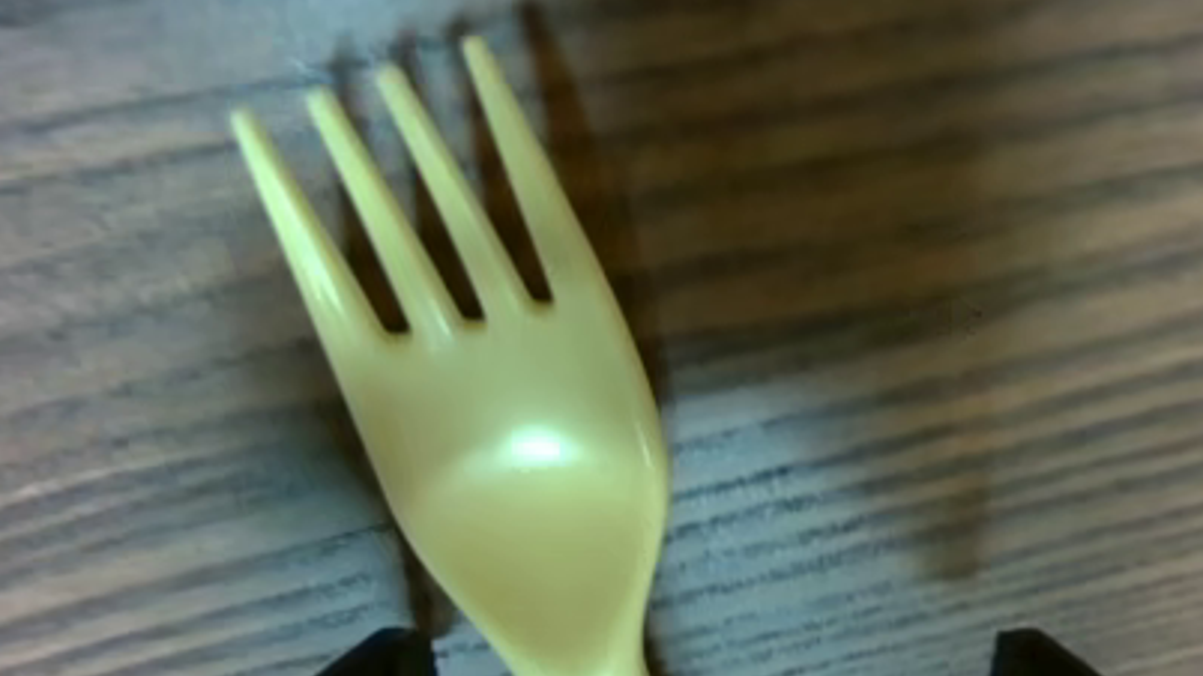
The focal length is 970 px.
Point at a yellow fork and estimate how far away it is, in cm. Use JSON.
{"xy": [501, 399], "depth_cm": 8.1}
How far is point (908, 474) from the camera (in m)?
0.10
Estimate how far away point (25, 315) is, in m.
0.08
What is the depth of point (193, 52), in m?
0.07
